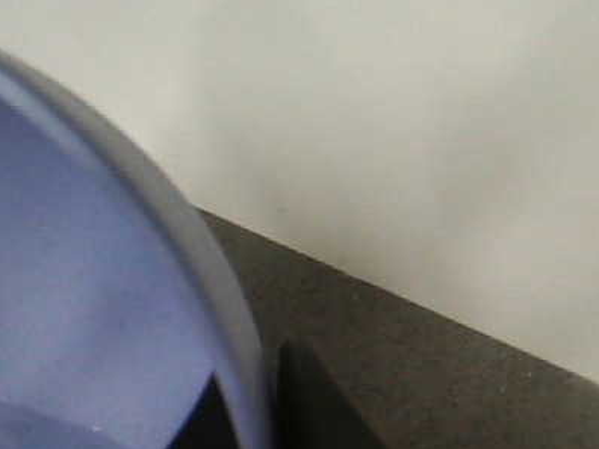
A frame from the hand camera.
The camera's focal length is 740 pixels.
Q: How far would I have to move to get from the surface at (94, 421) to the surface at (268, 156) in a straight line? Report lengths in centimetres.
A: 27.3 cm.
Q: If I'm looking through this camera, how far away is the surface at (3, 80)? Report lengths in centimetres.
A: 9.6 cm.
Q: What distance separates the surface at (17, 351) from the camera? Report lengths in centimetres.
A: 14.9 cm.
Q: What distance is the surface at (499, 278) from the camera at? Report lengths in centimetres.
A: 36.8 cm.
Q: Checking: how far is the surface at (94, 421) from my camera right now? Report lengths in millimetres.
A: 147 mm.
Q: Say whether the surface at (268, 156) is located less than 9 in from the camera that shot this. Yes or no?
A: No.
